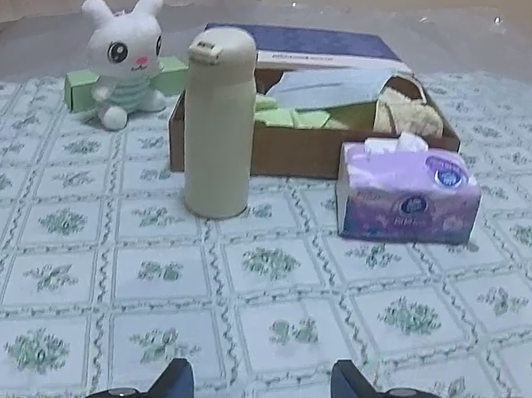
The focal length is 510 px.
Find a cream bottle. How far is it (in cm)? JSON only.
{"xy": [219, 125], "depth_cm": 45.7}
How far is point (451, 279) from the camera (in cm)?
45.1
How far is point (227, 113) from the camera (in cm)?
45.0
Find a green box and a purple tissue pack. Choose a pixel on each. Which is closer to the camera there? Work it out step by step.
Green box: at (84, 88), depth ≈ 70.3 cm
Purple tissue pack: at (408, 195), depth ≈ 46.7 cm
Depths: 46.7 < 70.3
Closer to the camera: purple tissue pack
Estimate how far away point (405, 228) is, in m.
0.486
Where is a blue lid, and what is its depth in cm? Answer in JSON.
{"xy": [303, 47], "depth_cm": 82.4}
